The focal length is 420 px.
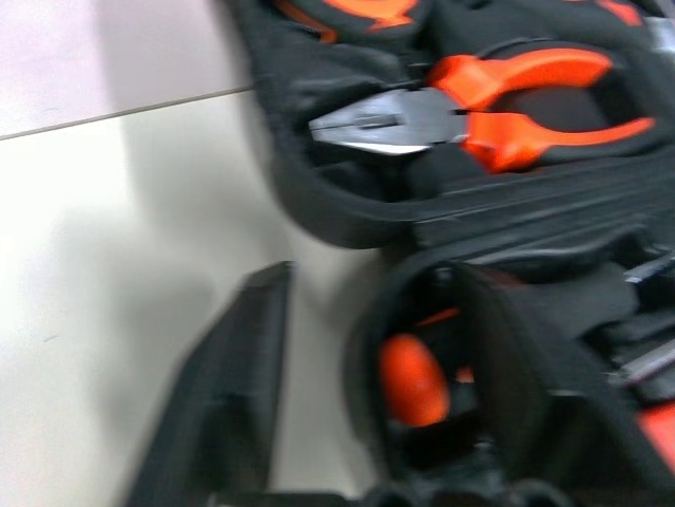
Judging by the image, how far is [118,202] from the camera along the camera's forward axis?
0.350 feet

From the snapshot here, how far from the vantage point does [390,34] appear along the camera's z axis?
0.129 metres

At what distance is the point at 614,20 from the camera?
0.555 feet

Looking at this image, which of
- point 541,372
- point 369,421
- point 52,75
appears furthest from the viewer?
point 52,75

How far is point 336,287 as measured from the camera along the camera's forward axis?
4.50 inches

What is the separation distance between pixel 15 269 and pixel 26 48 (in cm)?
6.7

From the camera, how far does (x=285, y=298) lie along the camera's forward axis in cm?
10.1

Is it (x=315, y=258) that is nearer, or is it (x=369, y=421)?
(x=369, y=421)

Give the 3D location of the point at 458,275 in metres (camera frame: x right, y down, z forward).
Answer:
(0.030, 0.005, 0.104)

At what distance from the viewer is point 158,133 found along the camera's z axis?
11.7 cm

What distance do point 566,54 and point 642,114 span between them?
3.9 centimetres

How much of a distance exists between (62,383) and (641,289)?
0.156 m

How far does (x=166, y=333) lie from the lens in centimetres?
9.6

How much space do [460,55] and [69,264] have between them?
12.7 centimetres

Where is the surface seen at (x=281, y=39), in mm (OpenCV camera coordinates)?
(-16, -62, 118)

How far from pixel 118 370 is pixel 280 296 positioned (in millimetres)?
39

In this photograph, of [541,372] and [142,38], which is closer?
[541,372]

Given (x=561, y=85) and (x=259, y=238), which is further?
(x=561, y=85)

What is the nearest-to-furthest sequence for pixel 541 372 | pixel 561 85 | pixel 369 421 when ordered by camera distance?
1. pixel 541 372
2. pixel 369 421
3. pixel 561 85

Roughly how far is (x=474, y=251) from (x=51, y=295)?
4.00 inches

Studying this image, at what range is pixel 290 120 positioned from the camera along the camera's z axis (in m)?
0.108

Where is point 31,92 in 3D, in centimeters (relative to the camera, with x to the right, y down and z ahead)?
(-8.3, -4.4, 11.1)

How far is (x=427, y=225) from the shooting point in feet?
0.344
